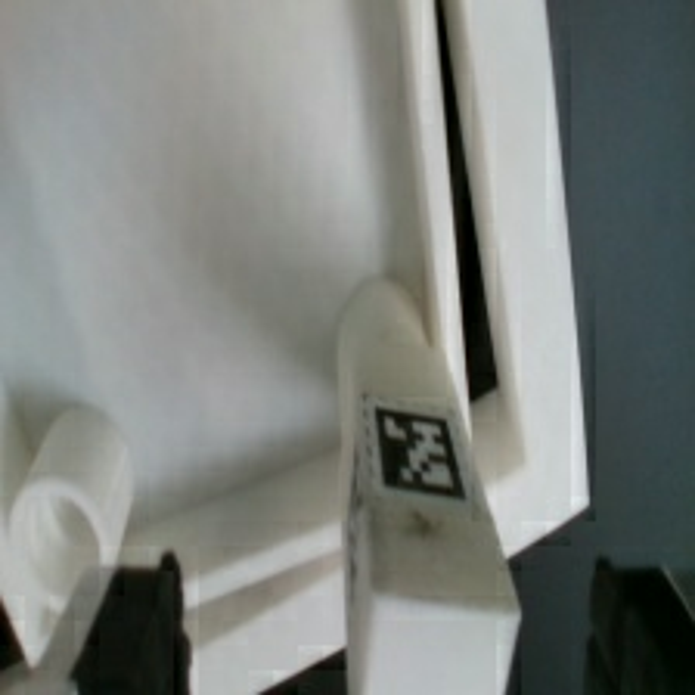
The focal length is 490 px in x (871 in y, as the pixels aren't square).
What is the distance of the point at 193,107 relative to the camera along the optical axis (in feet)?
0.507

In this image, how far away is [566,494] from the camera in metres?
0.171

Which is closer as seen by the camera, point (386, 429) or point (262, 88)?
point (386, 429)

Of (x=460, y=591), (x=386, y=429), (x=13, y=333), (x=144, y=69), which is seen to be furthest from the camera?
(x=13, y=333)

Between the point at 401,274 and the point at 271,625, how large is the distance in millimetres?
85

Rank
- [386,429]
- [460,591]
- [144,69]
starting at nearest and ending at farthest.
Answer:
1. [460,591]
2. [386,429]
3. [144,69]

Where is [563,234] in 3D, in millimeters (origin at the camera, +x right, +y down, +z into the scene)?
(62, -18, 145)

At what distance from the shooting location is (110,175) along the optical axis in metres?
0.159

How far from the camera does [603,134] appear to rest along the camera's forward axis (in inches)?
6.59

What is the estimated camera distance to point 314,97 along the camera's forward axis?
0.156m

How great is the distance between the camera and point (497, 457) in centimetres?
16.5

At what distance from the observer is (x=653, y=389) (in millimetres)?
196

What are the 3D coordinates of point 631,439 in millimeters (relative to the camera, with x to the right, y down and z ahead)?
(114, 22, 202)

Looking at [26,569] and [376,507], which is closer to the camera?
[376,507]

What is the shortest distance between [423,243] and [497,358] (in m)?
0.033

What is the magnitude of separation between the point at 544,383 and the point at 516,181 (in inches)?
1.61

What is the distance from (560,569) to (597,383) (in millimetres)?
53

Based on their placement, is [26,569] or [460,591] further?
[26,569]

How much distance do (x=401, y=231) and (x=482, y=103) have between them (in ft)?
0.141

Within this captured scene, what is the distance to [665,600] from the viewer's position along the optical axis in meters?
0.075

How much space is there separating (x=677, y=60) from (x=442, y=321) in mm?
93

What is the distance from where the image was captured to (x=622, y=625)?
77 millimetres

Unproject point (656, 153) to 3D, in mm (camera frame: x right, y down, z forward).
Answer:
(105, -37, 170)
